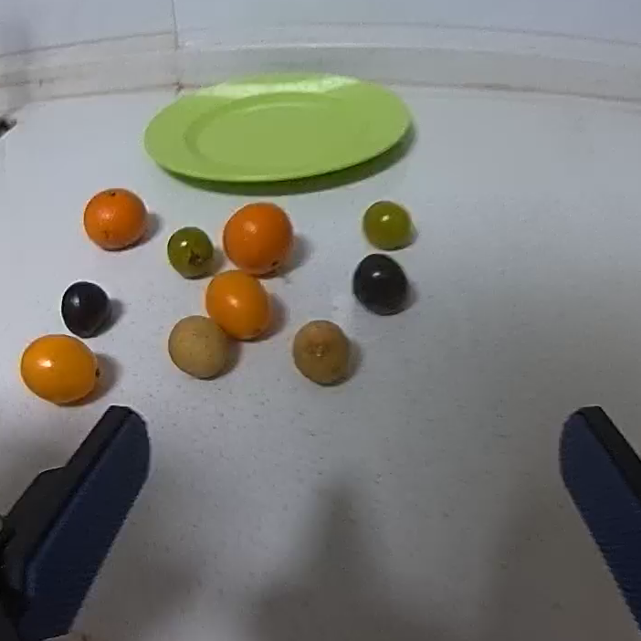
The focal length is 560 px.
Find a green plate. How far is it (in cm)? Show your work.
Pixel: (278, 127)
Endpoints: (142, 141), (414, 126)
Span in the image = √((414 - 142)² + (141 - 126)²) = 272 px
True span ≈ 22.0 cm
Depth = focal length · true span / span in the image = 560 · 22.0 / 272 = 45.3 cm
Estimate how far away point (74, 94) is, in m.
0.60
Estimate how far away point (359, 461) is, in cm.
21.7
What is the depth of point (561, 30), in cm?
54.0
